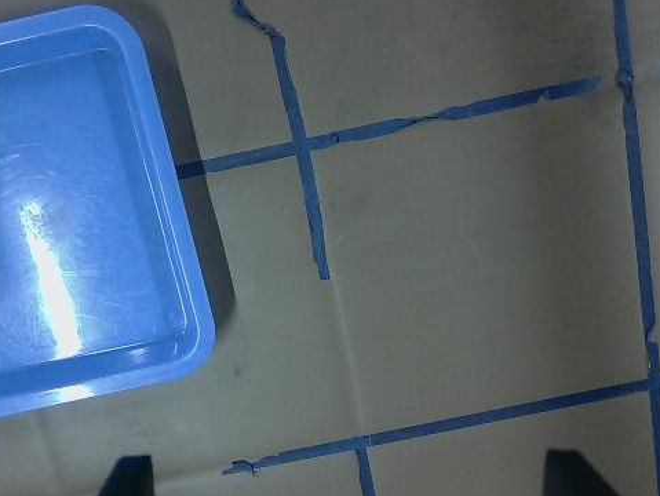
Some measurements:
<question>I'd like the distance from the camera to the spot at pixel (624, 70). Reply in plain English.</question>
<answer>46.3 cm.</answer>
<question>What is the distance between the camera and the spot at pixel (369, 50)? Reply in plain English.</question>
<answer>44.9 cm.</answer>
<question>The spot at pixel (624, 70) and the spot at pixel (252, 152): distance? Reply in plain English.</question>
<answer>Straight line: 27.4 cm.</answer>
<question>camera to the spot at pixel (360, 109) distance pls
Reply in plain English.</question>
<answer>Looks like 45.8 cm.</answer>
